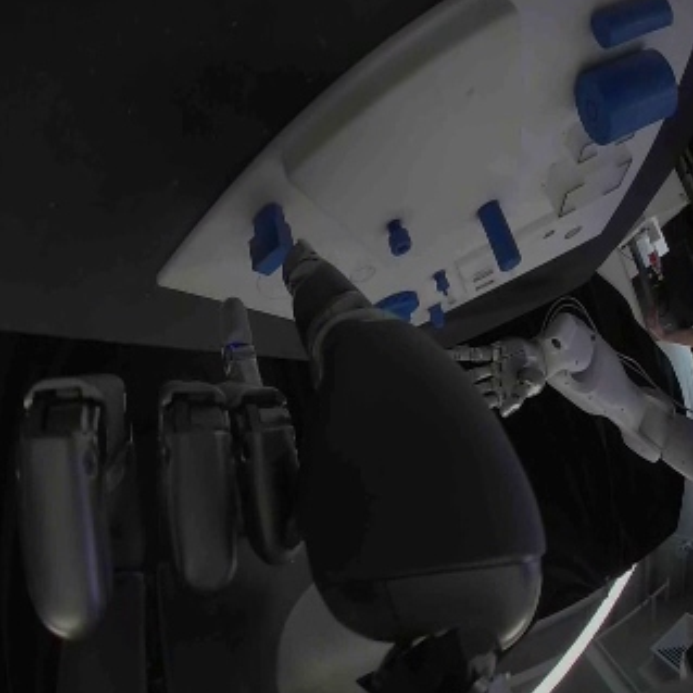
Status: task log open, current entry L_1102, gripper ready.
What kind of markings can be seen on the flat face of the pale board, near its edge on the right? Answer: Thin dark outlines
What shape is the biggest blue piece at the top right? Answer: It is a thick, rounded cylinder.
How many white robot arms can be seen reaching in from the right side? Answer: There is one white robot arm.
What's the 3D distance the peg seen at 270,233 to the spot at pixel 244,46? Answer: approx 72 mm
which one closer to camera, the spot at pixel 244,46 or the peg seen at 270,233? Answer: That would be the spot at pixel 244,46.
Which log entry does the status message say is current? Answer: L_1102
